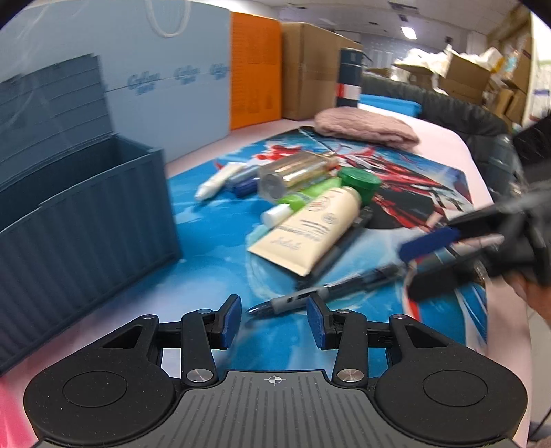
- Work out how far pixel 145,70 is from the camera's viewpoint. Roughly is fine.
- Roughly 260 millimeters.
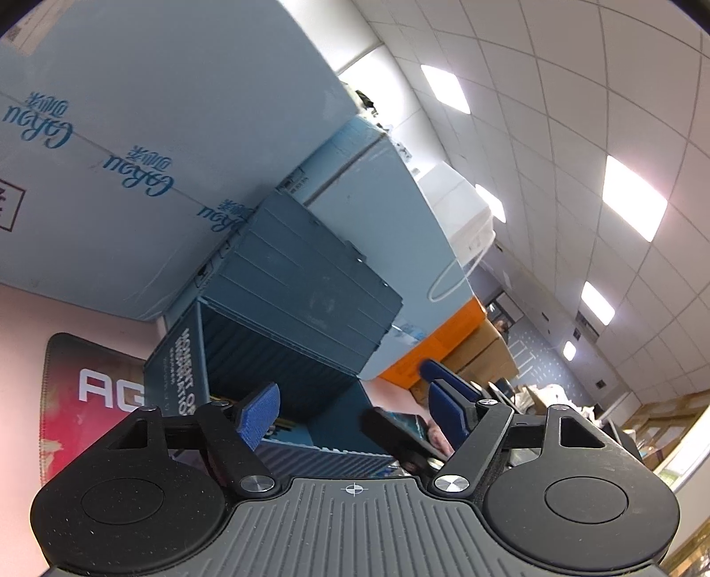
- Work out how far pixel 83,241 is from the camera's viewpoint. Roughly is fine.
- Roughly 177 millimeters.
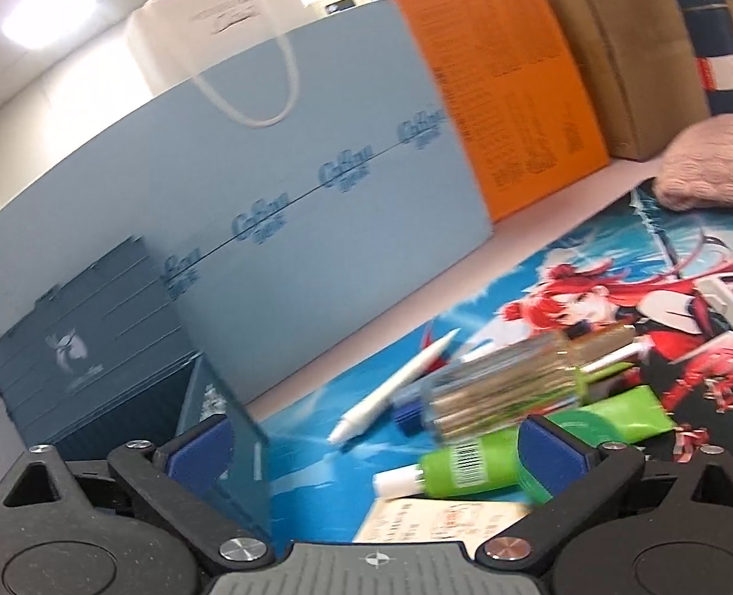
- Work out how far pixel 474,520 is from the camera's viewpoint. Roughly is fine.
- Roughly 166 millimeters.
